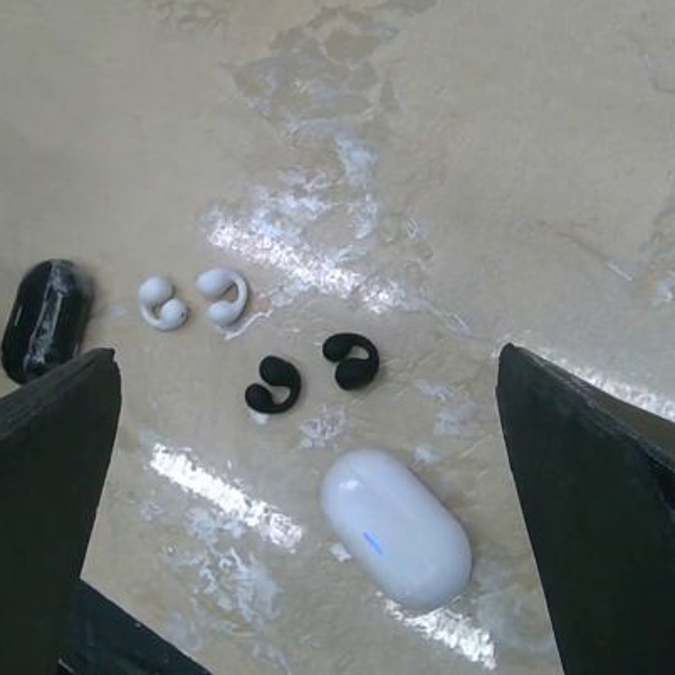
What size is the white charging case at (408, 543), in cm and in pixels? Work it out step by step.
True size ≈ 6.5 cm
Edges: (336, 464), (455, 594)
Size in the image = √((455 − 336)² + (594 − 464)²) = 176 px
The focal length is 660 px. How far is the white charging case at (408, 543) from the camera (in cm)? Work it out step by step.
Distance = focal length × true size ÷ size in the image = 660 × 6.5 ÷ 176 = 24.4 cm
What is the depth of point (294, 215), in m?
0.327
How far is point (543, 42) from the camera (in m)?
0.312
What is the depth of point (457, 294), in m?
0.292
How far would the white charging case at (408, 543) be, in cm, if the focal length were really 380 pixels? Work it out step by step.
Distance = focal length × true size ÷ size in the image = 380 × 6.5 ÷ 176 = 14.0 cm
